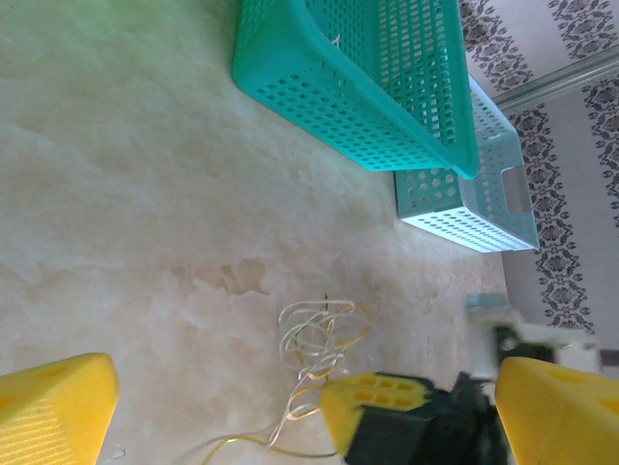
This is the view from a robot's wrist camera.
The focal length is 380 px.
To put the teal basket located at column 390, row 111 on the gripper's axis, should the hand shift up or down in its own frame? up
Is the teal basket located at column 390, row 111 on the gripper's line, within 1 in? no
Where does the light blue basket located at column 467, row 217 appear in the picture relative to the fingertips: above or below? above
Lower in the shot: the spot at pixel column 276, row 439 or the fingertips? the spot at pixel column 276, row 439
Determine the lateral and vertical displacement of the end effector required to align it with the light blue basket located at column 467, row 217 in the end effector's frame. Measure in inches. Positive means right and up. [7.1, -3.7]
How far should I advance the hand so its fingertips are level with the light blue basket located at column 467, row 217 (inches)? 12.5
